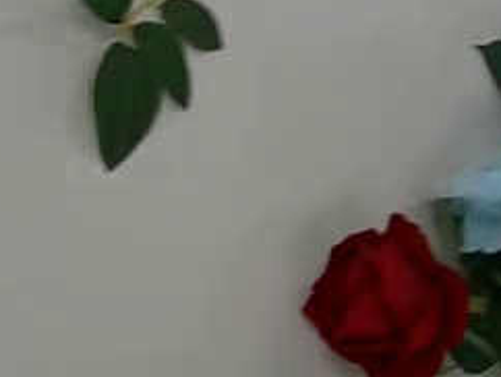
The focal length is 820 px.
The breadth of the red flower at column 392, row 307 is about 8.1 cm.
